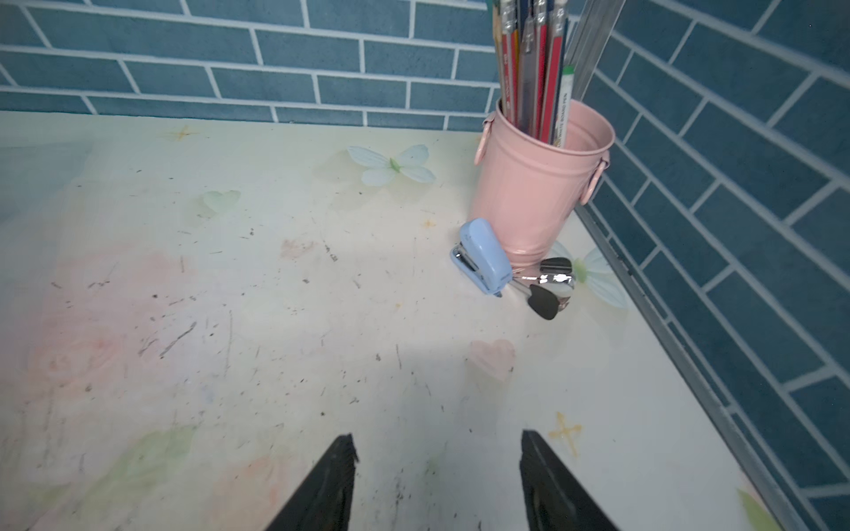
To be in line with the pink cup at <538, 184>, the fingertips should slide 8.4 centimetres right.
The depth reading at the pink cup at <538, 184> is 23.4 centimetres.
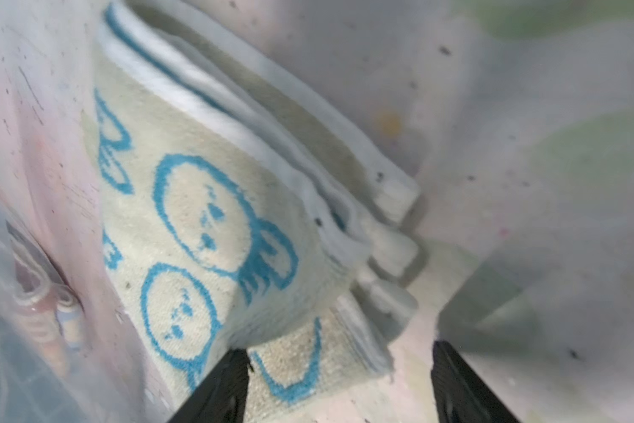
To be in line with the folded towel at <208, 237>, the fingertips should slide 4.7 centimetres left.
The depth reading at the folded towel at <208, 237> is 10.6 centimetres.
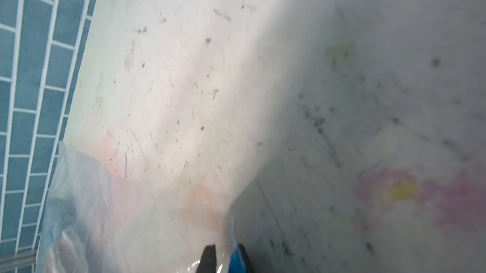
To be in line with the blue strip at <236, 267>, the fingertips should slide 0.6 centimetres right.
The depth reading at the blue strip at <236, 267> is 8.0 centimetres.
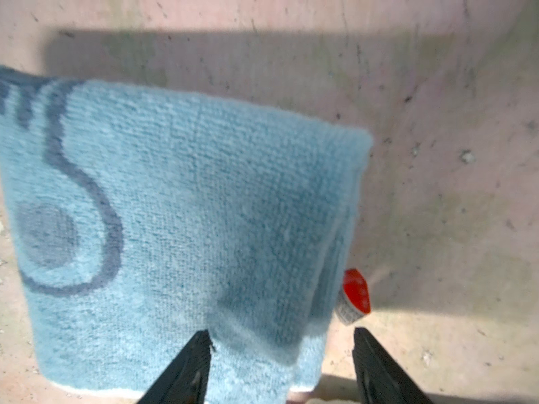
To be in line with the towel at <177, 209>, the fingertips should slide 3.7 centimetres left.
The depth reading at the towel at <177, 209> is 8.4 centimetres.
